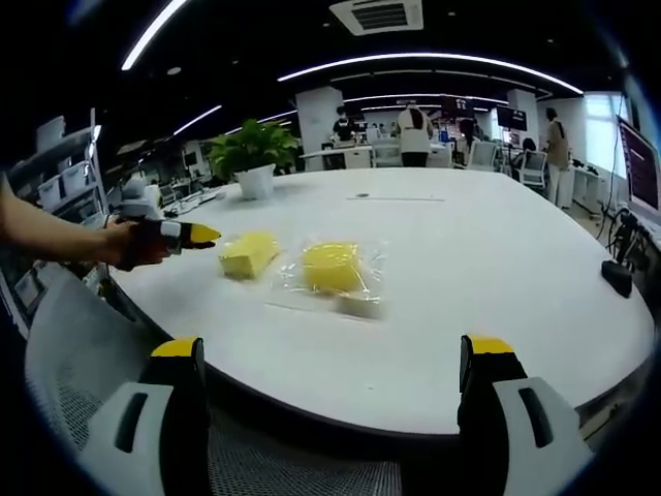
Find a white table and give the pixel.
column 496, row 258
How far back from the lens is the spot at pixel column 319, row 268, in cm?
27 centimetres.
